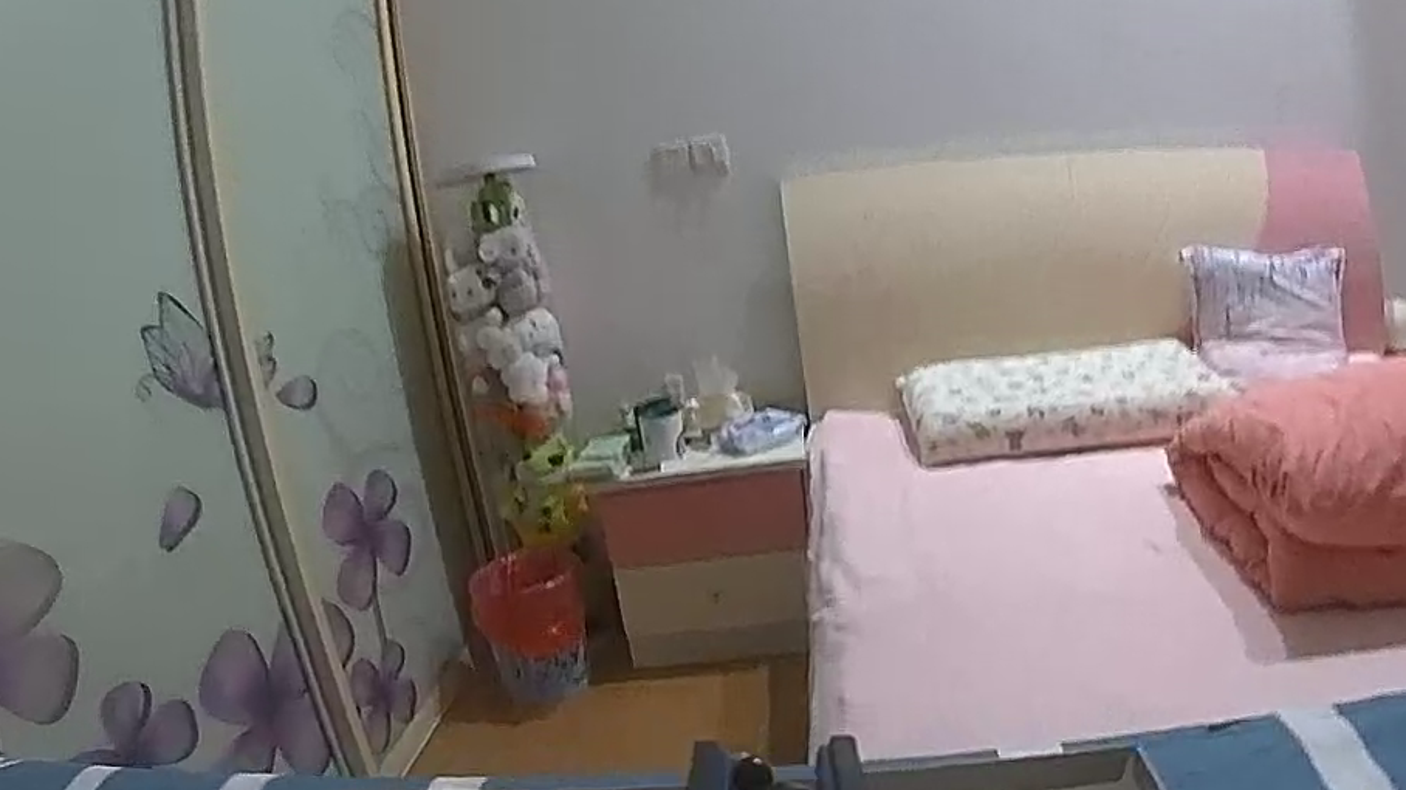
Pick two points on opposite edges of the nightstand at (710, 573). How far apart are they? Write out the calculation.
True size ≈ 45.9 cm
Opposite edges: (697, 453), (720, 661)
Size in the image = √((720 - 697)² + (661 - 453)²) = 209 px
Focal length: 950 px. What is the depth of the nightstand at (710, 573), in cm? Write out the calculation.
Depth = focal length × true size / size in the image = 950 × 45.9 / 209 = 208.6 cm
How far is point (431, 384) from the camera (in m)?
2.144
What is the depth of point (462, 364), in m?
2.144
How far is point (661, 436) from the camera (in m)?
2.039
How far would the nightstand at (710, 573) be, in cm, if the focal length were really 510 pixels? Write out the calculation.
Depth = focal length × true size / size in the image = 510 × 45.9 / 209 = 112.0 cm
